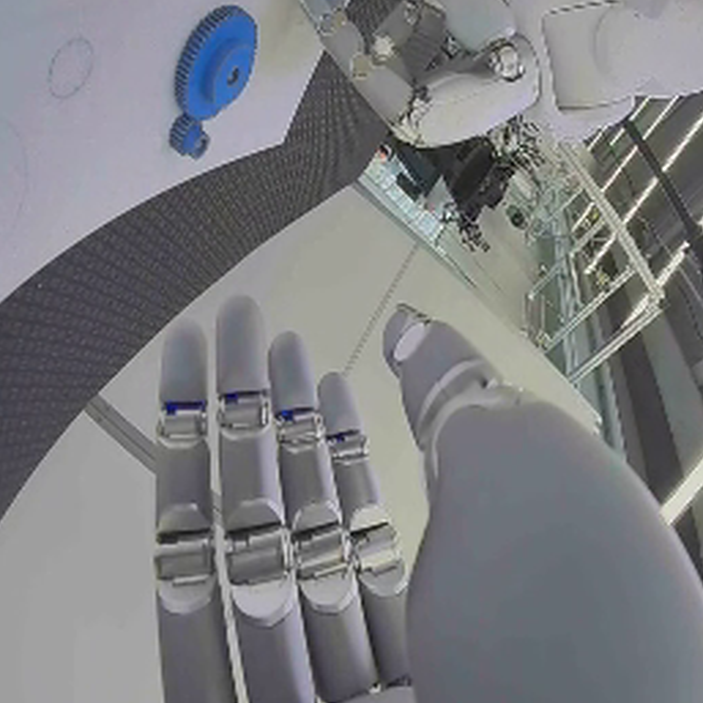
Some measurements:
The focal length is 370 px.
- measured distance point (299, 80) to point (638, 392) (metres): 2.59
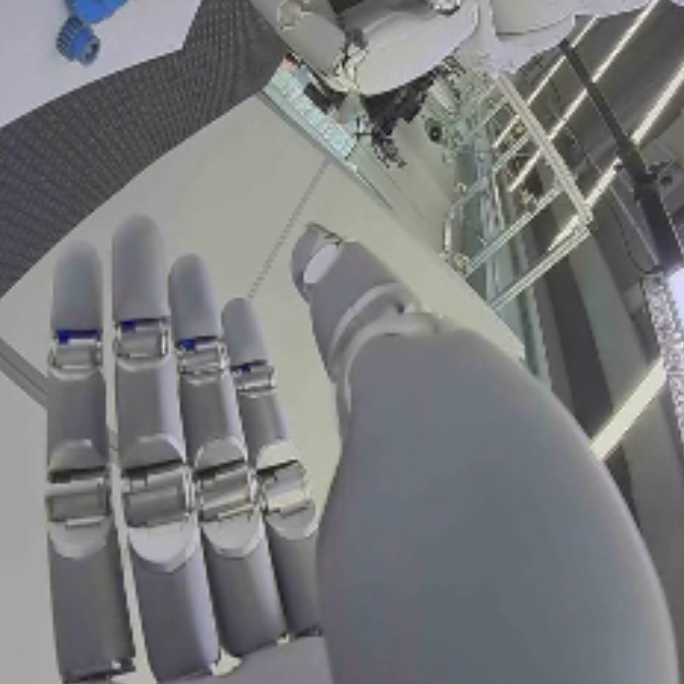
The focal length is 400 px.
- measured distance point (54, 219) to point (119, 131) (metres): 0.09
